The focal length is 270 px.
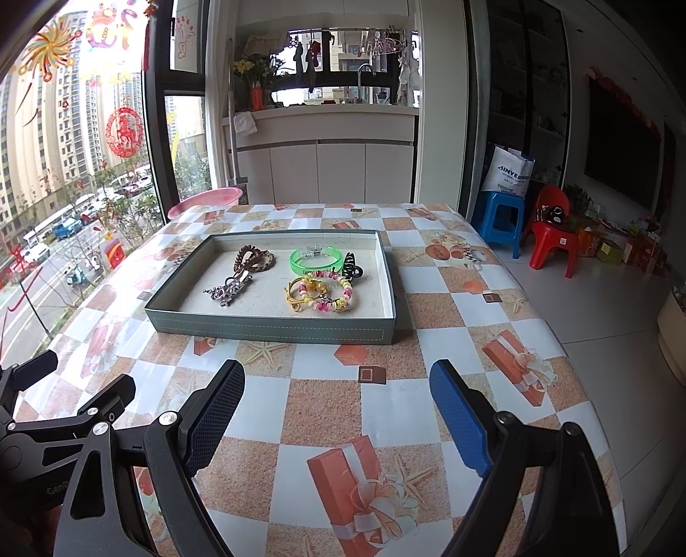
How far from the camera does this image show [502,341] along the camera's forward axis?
25.5 cm

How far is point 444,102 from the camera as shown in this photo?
44.38 inches

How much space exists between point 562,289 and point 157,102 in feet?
8.316

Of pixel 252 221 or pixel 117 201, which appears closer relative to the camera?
pixel 252 221

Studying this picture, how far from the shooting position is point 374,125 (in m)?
1.338

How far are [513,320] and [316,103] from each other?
6.525 ft

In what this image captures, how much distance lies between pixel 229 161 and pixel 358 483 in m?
1.761

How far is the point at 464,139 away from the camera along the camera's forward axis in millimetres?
1233

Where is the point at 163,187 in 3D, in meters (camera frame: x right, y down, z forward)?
(-0.910, -0.482, 1.075)

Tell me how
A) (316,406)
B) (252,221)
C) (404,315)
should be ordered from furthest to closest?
(252,221), (404,315), (316,406)

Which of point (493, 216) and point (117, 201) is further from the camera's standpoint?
point (493, 216)

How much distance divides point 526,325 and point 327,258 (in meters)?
0.299

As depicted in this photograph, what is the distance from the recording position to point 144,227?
3.318 feet

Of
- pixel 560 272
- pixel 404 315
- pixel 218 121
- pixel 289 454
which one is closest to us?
pixel 289 454

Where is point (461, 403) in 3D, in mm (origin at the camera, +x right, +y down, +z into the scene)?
(40, 41, 76)

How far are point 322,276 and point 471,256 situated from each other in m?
0.253

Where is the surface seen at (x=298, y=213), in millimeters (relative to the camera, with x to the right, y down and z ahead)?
(-100, -149, 585)

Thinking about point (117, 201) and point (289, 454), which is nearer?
point (289, 454)

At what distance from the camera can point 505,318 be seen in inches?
11.18

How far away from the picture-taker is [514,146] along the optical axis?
146.2cm

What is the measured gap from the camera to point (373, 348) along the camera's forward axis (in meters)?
0.259

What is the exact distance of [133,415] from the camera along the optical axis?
6.69 inches

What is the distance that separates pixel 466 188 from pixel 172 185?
164.1 cm
